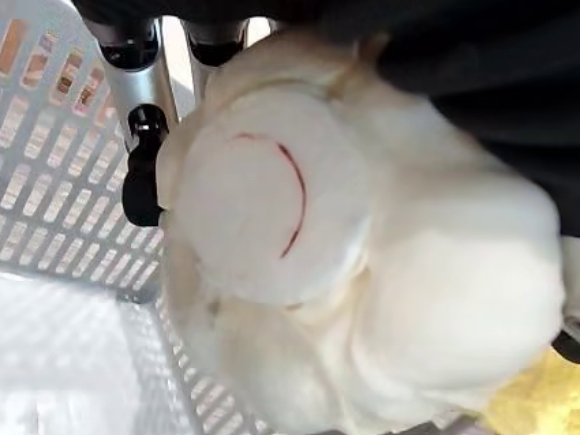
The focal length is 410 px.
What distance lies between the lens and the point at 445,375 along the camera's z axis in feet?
0.225

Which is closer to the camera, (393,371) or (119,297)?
(393,371)

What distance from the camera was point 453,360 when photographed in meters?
0.067

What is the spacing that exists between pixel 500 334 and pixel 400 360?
0.62 inches

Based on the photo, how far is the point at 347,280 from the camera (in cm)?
7.2

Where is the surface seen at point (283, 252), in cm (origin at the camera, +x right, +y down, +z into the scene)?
(-0.1, 0.6, 7.5)

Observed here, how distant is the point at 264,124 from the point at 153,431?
27.3 centimetres

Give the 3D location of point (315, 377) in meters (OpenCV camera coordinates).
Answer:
(0.005, 0.029, 0.073)

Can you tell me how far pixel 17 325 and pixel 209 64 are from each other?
247 millimetres

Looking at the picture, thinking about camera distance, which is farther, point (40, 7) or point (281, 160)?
point (40, 7)

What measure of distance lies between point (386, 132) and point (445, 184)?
0.041ft

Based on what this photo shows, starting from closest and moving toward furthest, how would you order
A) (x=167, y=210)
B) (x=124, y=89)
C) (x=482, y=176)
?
1. (x=482, y=176)
2. (x=167, y=210)
3. (x=124, y=89)

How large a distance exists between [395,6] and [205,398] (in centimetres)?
30.6

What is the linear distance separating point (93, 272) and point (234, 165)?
0.292 m

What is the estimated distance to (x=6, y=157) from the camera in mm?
248

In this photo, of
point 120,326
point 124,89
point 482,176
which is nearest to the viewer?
point 482,176

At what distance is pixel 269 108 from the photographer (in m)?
0.075

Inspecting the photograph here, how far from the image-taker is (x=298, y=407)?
7.3 cm

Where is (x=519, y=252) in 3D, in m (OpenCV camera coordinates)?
(0.034, 0.005, 0.064)

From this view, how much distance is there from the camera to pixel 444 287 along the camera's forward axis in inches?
2.55

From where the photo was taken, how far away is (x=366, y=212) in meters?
0.070

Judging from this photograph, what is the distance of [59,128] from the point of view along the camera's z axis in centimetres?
25.0

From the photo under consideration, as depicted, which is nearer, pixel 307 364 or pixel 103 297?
pixel 307 364
